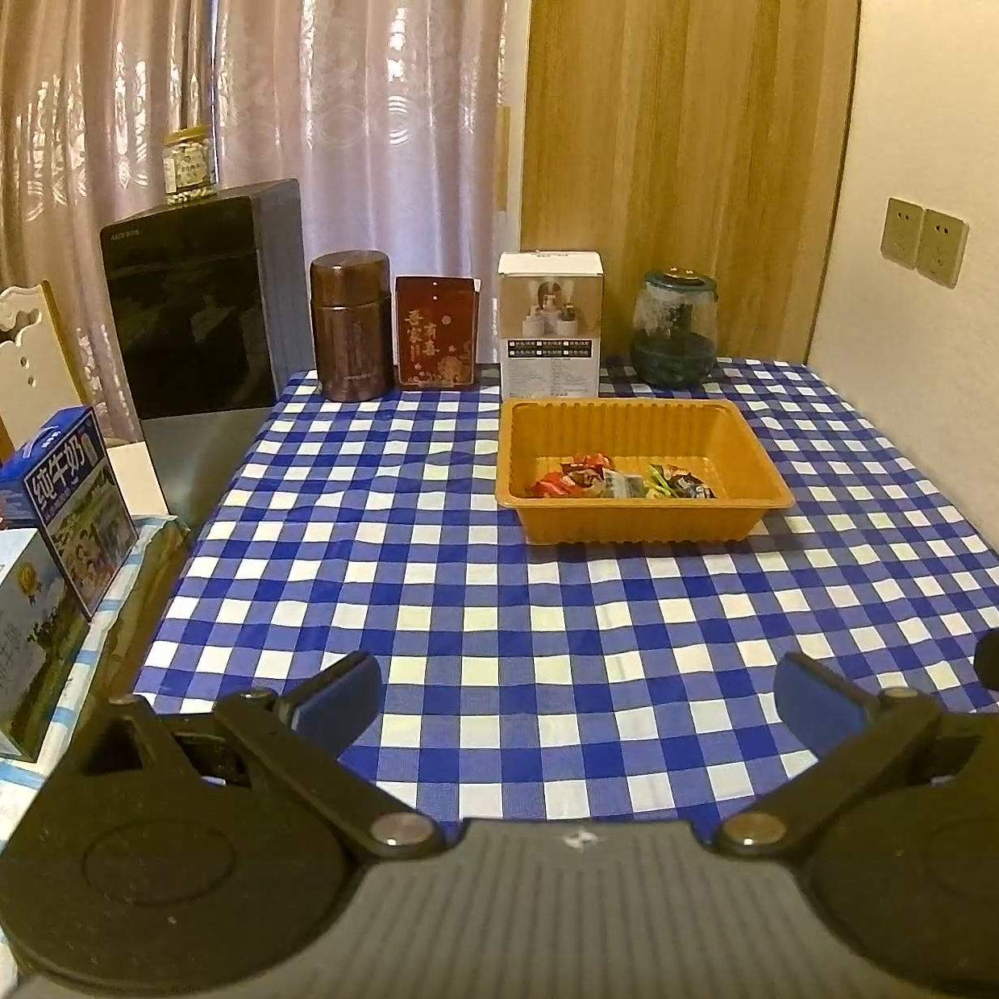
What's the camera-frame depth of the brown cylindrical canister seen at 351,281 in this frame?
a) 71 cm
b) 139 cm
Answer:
a
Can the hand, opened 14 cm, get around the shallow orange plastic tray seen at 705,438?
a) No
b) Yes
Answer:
a
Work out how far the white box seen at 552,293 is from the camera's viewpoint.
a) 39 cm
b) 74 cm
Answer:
b
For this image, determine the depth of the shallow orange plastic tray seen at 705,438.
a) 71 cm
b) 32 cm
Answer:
a
